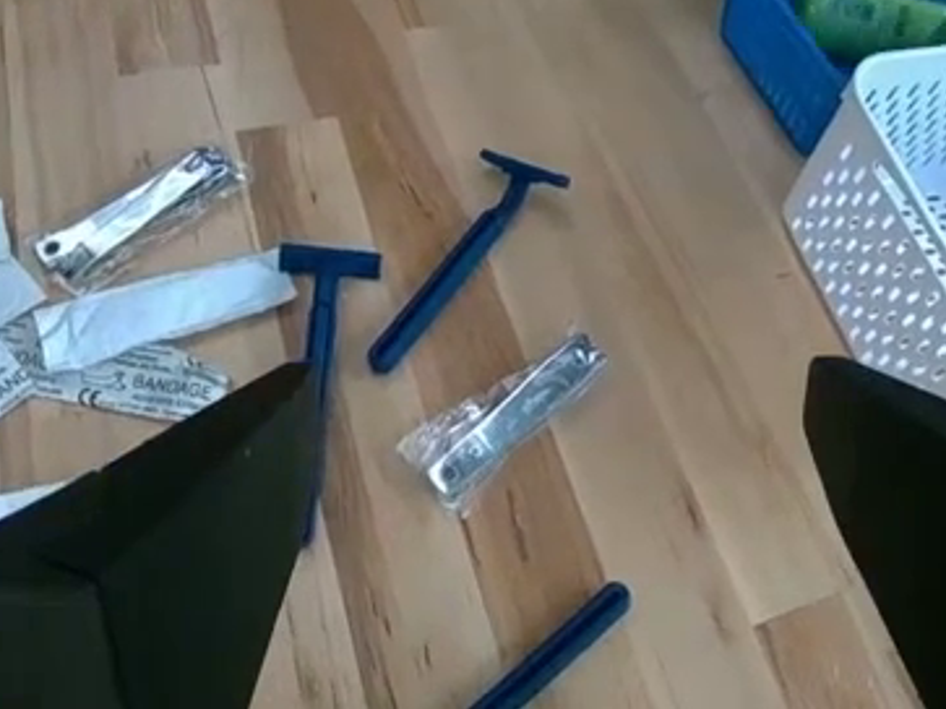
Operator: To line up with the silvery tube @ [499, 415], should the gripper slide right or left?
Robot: left
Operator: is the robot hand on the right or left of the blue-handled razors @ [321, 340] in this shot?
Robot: right
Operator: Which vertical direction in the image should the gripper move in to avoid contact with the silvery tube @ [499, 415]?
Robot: up
